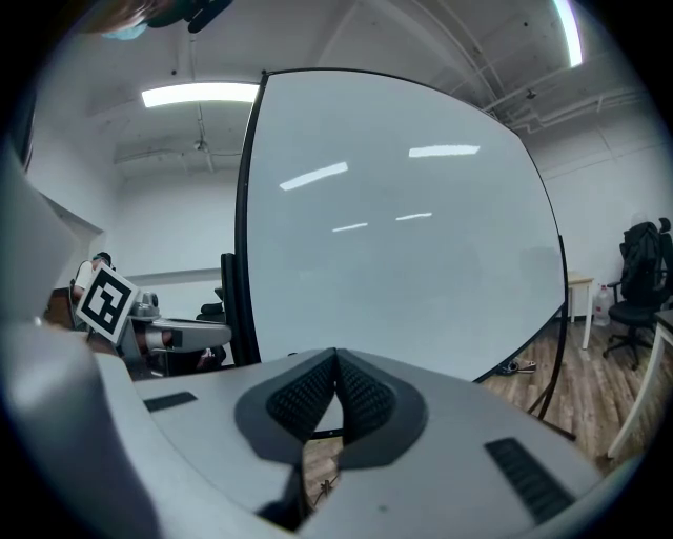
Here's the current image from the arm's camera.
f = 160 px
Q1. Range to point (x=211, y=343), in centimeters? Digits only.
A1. 15.3

